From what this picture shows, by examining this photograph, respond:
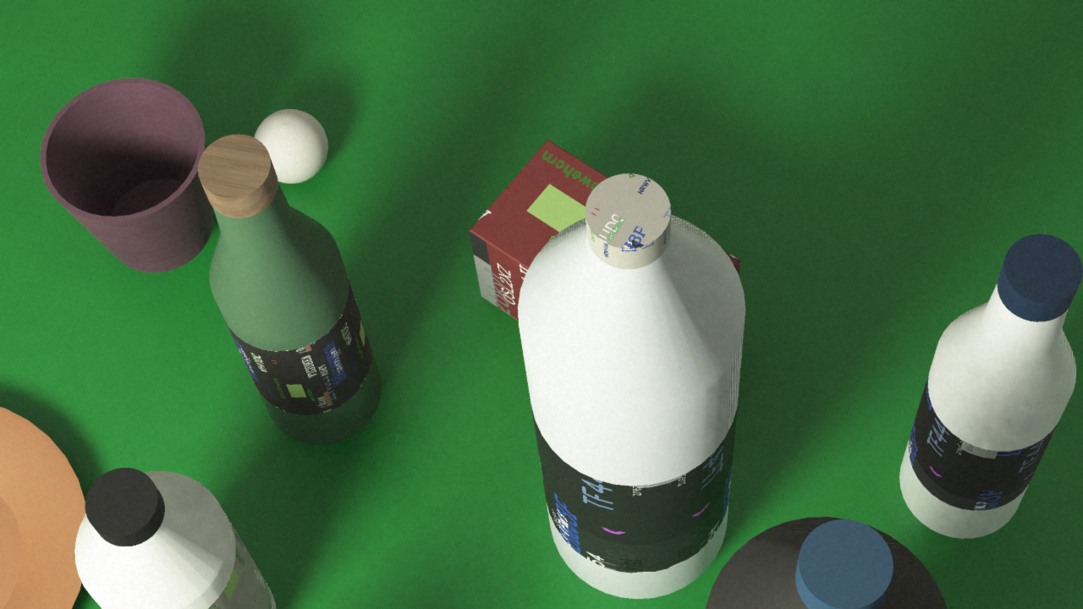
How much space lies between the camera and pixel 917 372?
98.4 cm

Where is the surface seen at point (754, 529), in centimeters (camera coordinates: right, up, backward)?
(10.4, -11.1, -95.2)

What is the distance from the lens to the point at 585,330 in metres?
0.71

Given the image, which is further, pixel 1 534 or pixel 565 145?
pixel 565 145

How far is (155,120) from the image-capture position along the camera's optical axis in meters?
1.01

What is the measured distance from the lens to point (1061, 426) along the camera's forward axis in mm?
966

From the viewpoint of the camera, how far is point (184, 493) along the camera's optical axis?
2.729 ft

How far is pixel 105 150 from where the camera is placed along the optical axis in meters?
1.02

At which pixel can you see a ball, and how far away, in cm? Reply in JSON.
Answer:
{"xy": [294, 145], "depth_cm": 102.0}

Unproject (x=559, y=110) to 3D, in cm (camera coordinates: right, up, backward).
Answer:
(1.0, 10.6, -106.4)

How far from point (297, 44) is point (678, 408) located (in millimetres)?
444

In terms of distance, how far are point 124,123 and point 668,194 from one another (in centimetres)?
28.9

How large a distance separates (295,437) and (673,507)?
23.6cm

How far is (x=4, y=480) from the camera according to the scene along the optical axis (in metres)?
0.98

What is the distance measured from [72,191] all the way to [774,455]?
0.38m

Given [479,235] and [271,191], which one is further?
[479,235]

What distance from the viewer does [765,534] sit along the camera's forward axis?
2.305ft

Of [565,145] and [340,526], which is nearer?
[340,526]
